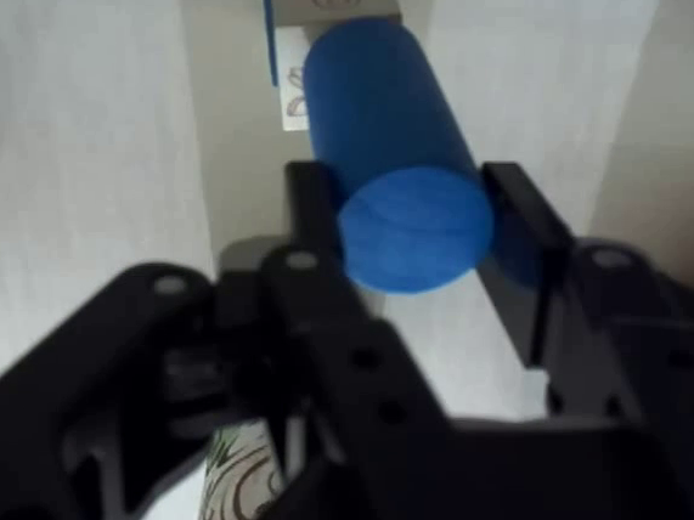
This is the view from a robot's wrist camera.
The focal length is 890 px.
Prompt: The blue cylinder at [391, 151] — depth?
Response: Somewhere near 158 mm.

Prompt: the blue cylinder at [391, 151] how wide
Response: Close to 26 mm.

